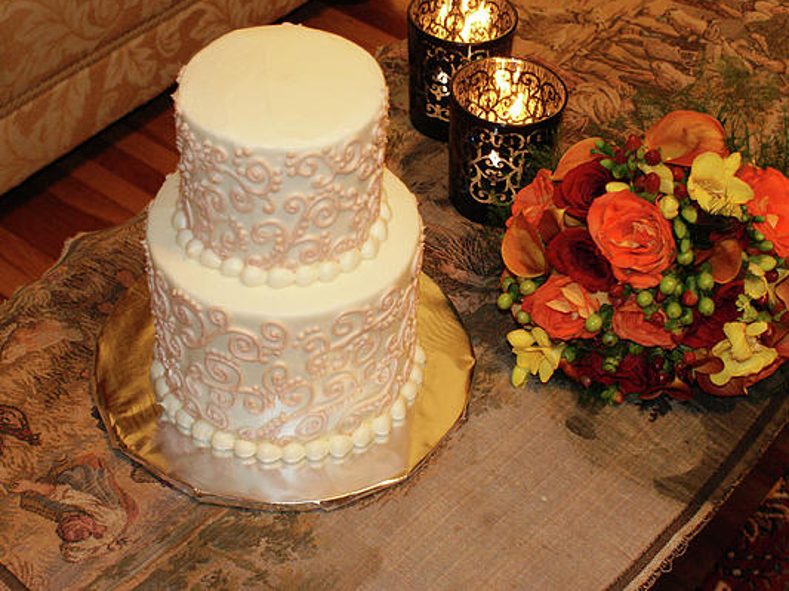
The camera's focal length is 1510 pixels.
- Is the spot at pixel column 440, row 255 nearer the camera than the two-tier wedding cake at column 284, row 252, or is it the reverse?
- The two-tier wedding cake at column 284, row 252
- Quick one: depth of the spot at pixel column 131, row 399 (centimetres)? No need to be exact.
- 94 cm
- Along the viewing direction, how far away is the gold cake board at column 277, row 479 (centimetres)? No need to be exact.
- 90 cm
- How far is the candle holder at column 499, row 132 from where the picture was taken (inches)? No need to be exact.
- 40 in
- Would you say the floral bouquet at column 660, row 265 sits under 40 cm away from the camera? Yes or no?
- No
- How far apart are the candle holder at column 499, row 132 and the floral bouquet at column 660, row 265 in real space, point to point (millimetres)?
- 187 mm
